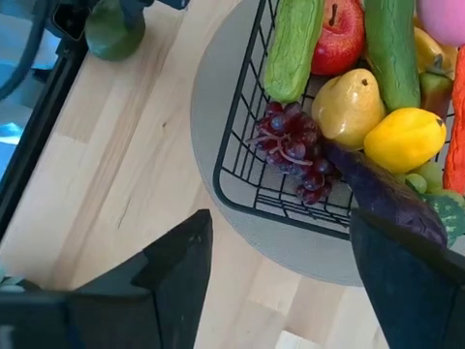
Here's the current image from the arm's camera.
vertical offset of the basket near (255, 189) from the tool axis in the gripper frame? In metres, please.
The gripper's vertical error to the basket near (255, 189), expressed in its own frame, is 0.084 m down.
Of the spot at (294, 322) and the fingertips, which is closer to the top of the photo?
The fingertips are closer to the top edge than the spot at (294, 322).
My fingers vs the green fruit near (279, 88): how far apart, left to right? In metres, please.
The left/right displacement of the green fruit near (279, 88) relative to the tool tip is 0.018 m right.
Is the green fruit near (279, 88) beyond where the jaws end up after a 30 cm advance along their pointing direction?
Nope
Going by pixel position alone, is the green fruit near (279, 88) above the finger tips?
Yep.
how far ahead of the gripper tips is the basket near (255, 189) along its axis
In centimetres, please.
The fingertips would draw even with the basket near (255, 189) after a forward move of 22.6 cm.
